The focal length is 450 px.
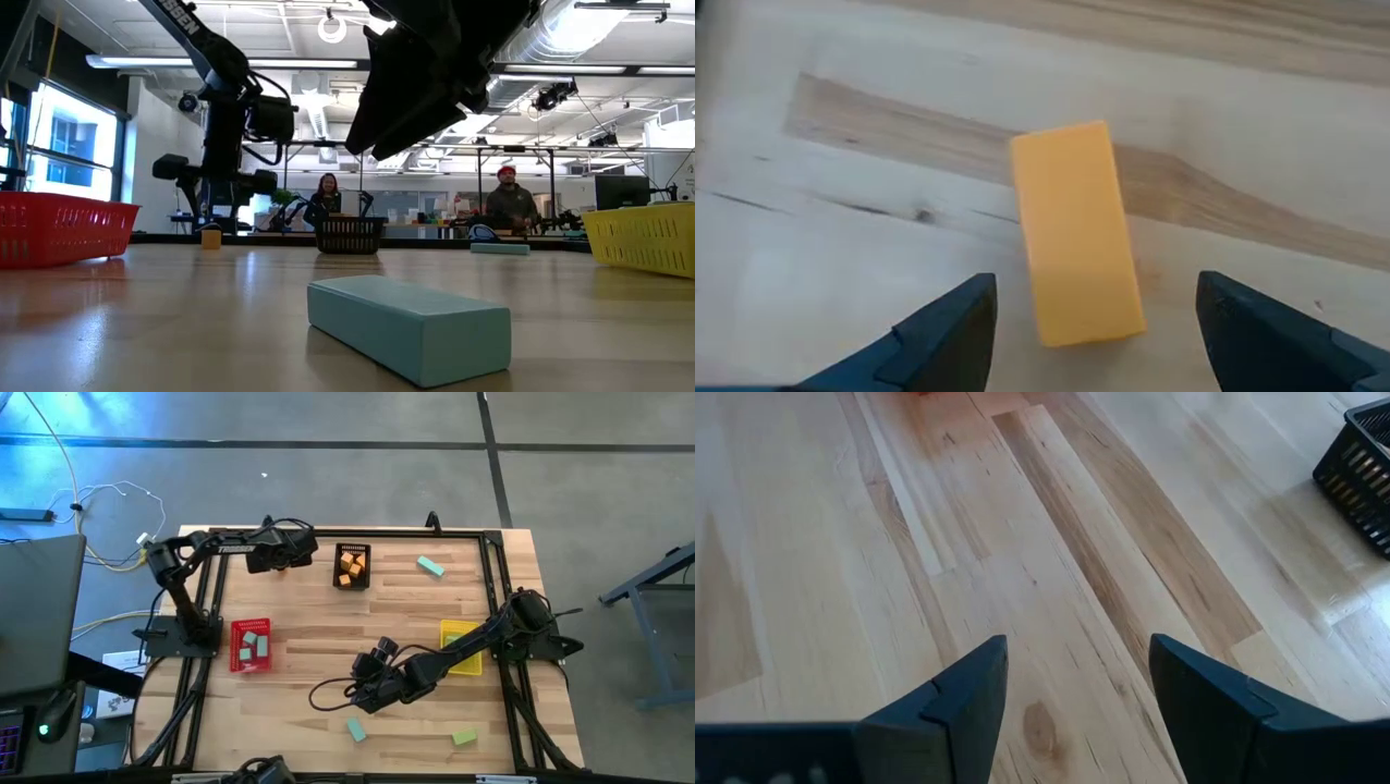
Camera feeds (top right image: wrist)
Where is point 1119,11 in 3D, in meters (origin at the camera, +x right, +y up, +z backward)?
(0.028, 0.066, -0.164)

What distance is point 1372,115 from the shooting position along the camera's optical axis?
0.145 metres

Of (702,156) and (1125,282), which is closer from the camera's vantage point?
(1125,282)

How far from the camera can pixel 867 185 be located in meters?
0.170

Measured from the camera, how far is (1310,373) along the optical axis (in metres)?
0.063

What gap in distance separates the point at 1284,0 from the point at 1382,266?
0.314ft

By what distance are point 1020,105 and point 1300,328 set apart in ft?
0.391

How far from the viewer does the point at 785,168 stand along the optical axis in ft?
0.578

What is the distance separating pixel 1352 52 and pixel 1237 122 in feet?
0.148

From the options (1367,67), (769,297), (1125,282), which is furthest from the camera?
(769,297)

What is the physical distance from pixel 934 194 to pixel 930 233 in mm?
14

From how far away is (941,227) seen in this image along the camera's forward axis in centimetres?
16.3

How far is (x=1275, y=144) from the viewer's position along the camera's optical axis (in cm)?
14.8

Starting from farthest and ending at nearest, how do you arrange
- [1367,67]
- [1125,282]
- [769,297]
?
1. [769,297]
2. [1367,67]
3. [1125,282]

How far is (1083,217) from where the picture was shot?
0.410 ft

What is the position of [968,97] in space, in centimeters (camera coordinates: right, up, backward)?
(-2.7, 3.6, -16.8)

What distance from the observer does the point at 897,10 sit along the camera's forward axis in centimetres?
17.8

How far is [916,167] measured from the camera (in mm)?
168

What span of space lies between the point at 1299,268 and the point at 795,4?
0.213 meters

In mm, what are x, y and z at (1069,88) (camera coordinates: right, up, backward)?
(10, 39, -163)

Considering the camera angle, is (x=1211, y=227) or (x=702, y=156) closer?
(x=1211, y=227)

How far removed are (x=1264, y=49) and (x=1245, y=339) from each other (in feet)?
0.373

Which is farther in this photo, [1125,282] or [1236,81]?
[1236,81]
